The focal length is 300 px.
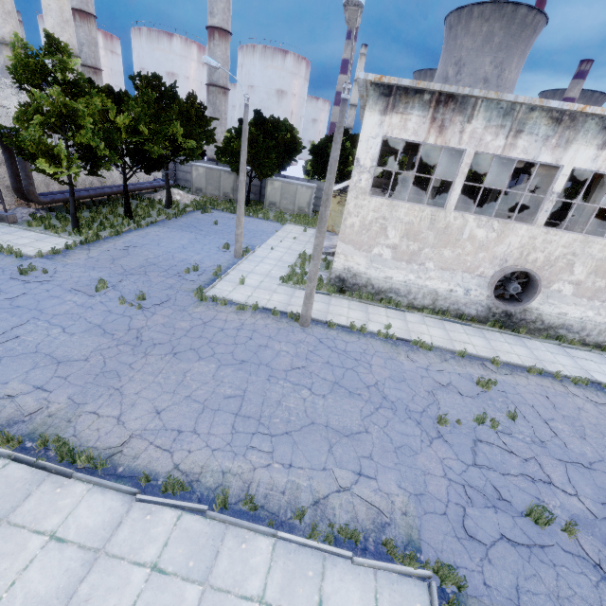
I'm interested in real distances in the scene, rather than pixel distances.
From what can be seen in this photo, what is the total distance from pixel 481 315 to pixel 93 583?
17.9 meters

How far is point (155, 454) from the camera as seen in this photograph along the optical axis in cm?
723

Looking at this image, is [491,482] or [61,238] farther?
[61,238]

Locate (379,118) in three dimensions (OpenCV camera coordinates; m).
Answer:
(3.38, -8.18, 13.45)

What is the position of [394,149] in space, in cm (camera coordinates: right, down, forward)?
(895, -1507, 2967)

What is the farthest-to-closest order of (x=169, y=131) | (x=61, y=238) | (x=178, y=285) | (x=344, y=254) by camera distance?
1. (x=169, y=131)
2. (x=61, y=238)
3. (x=344, y=254)
4. (x=178, y=285)

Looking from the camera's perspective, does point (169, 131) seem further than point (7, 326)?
Yes

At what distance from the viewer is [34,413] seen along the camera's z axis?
304 inches

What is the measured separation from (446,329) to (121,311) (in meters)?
15.0

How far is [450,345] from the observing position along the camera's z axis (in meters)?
14.0

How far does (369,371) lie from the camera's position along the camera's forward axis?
37.2 feet

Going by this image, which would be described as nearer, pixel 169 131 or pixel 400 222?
pixel 400 222

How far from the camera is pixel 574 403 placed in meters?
11.4

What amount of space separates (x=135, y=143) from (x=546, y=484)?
26115mm

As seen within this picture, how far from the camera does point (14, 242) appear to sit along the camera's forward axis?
16547mm

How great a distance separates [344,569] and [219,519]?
103 inches

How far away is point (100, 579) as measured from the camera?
5.15 m

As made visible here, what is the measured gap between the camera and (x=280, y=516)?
6.46m

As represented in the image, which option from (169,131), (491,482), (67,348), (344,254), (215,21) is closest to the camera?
(491,482)

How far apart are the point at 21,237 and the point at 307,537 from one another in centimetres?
2144

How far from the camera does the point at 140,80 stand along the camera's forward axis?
76.8 feet

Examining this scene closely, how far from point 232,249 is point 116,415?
1471cm

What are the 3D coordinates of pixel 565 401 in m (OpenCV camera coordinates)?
(9.90, 3.73, 11.41)
